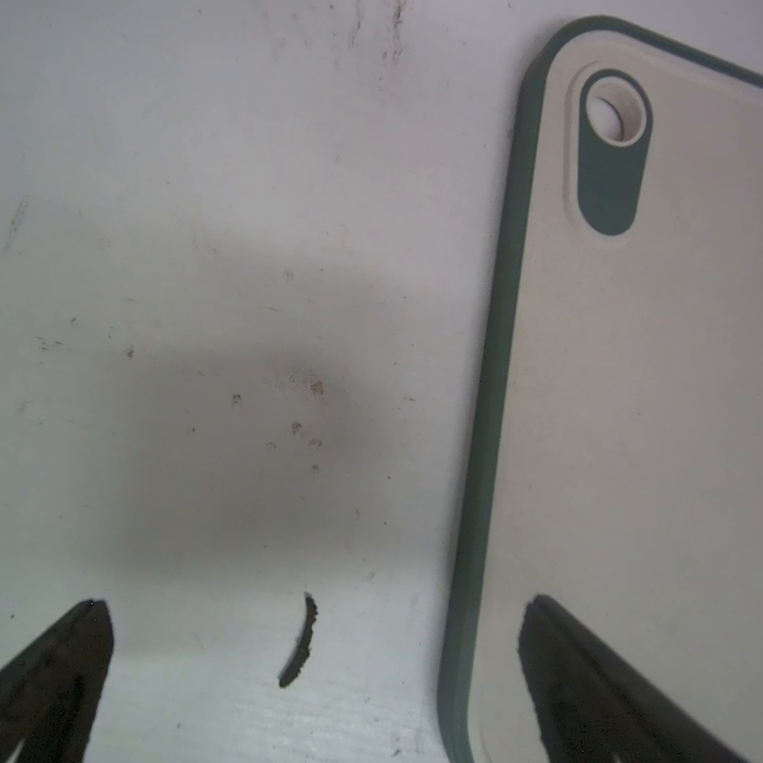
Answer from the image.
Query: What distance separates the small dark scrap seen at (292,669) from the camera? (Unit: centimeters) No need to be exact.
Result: 13
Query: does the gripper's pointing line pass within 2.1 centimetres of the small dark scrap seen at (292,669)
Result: nope
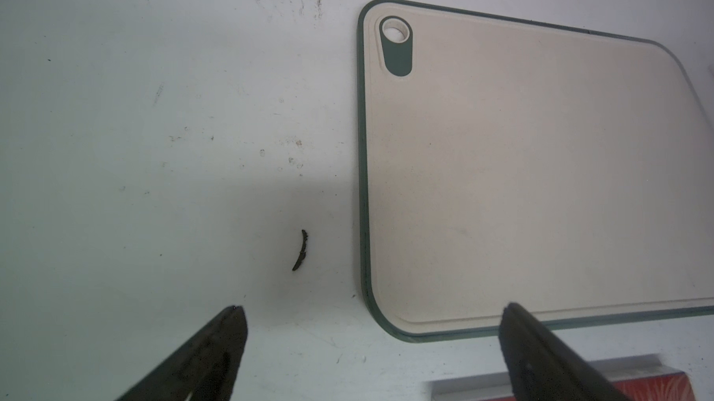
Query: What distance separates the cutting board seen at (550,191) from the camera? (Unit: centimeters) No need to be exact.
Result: 23
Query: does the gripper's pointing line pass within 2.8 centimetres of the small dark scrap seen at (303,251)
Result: nope
